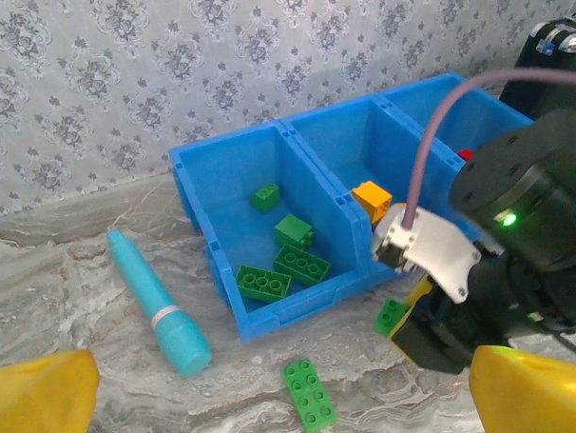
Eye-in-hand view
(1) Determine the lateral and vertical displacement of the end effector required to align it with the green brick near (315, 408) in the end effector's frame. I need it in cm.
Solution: Translate 3.3 cm to the right and 23.5 cm down.
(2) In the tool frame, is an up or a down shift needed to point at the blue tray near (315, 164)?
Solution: To aim directly at the blue tray near (315, 164), the end effector must shift, in its own frame, down.
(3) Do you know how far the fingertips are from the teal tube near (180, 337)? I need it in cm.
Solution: Estimated at 30.9 cm.
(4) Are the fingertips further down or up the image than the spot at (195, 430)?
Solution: In the image, the fingertips appear further up.
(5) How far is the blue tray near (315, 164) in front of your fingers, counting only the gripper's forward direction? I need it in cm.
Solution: Looks like 36.5 cm.
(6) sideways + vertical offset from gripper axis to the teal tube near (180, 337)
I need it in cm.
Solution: To line the gripper up with the teal tube near (180, 337) in its own frame, it should move 10.1 cm to the left and 18.9 cm down.
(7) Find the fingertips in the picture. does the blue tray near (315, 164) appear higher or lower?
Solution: The blue tray near (315, 164) is higher in the picture.
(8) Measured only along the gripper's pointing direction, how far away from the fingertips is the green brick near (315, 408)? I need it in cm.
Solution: The green brick near (315, 408) is 17.7 cm ahead.
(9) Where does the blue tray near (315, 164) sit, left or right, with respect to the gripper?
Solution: Easy: right.
